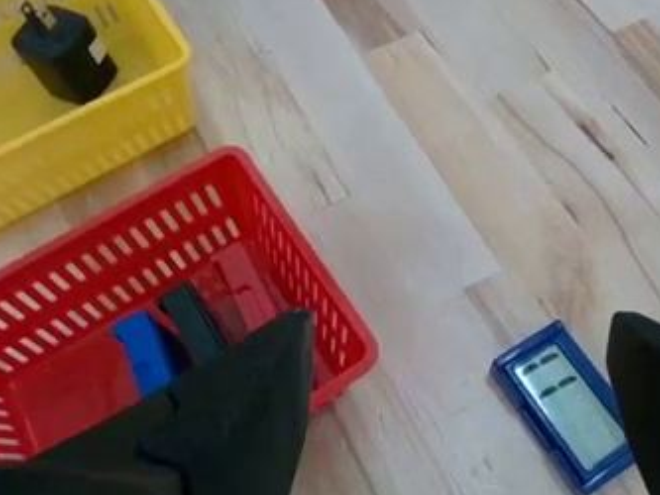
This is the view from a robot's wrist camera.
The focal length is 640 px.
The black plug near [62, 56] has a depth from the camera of 0.34 meters.
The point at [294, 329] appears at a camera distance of 0.10 meters.
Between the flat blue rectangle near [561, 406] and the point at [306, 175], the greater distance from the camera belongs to the point at [306, 175].
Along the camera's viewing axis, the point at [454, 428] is 0.27 meters out.
